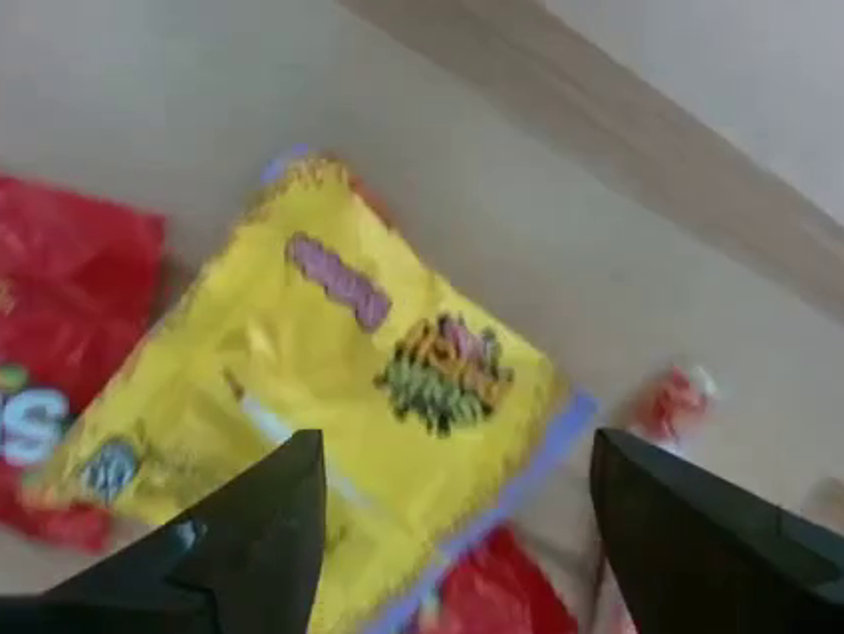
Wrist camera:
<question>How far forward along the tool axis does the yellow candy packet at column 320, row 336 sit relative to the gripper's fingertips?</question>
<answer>~17 millimetres</answer>
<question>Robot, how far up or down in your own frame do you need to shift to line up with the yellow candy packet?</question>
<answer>17 millimetres up</answer>
